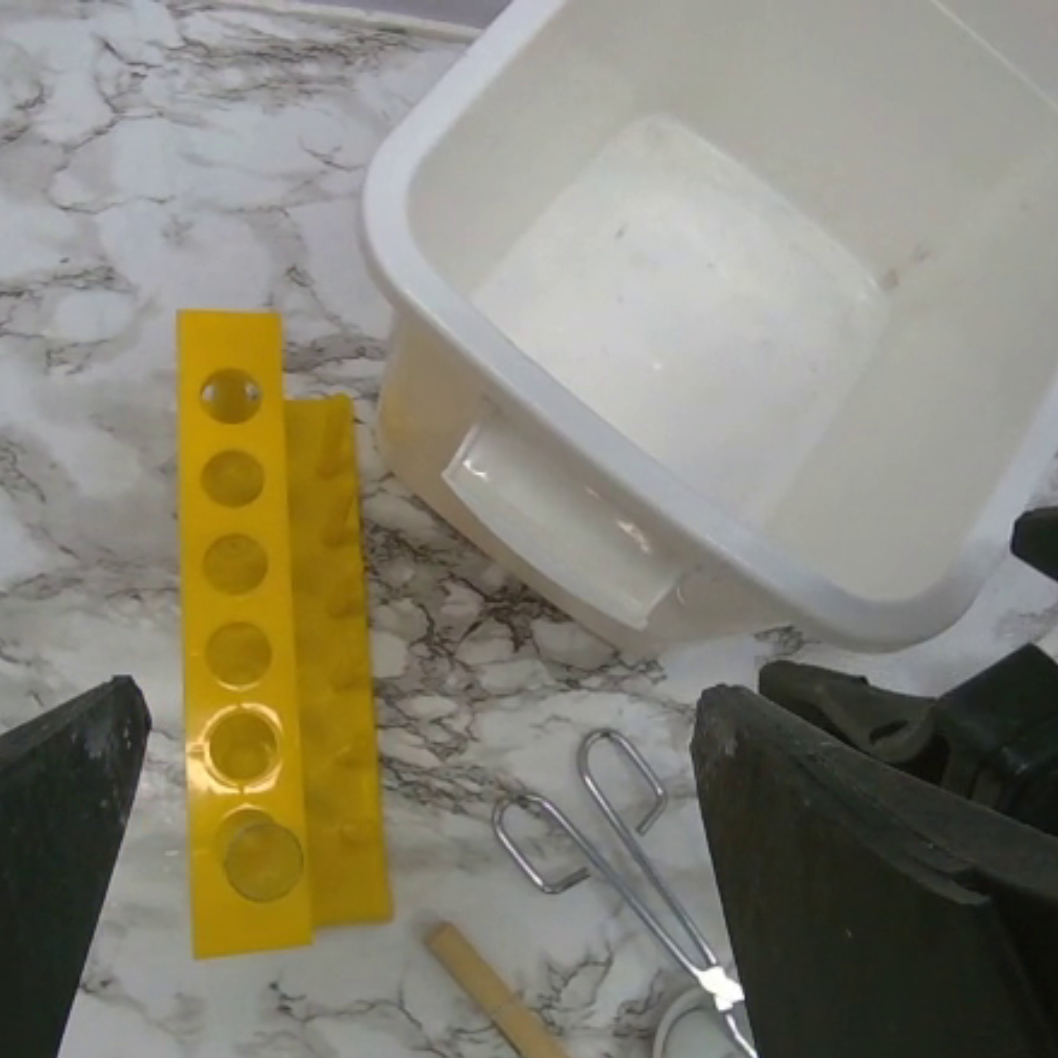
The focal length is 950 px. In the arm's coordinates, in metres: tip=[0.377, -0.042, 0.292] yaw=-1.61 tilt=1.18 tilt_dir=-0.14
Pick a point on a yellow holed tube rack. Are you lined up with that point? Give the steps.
Yellow holed tube rack: pixel (287, 844)
Spot straight below the gripper: (303, 811)
Error right in the image ≈ -0.009 m
Error up in the image ≈ -0.015 m
Image right, in the arm's axes = (cos(yaw), sin(yaw)) = (cos(-1.61), sin(-1.61)) = (-0.039, -0.999)
Image up, in the arm's axes = (-sin(yaw), cos(yaw)) = (0.999, -0.039)
Move = error right * image right + error up * image up = -0.009 * (-0.039, -0.999) + (-0.015) * (0.999, -0.039) = (-0.015, 0.010) m
Target = tip + move = (0.377, -0.042) + (-0.015, 0.010) = (0.362, -0.032) m
Distance to move = sqrt((-0.015)^2 + 0.010^2) = 0.018 m
Lined up (within 0.02 m)? 0.018 < 0.02, so yes
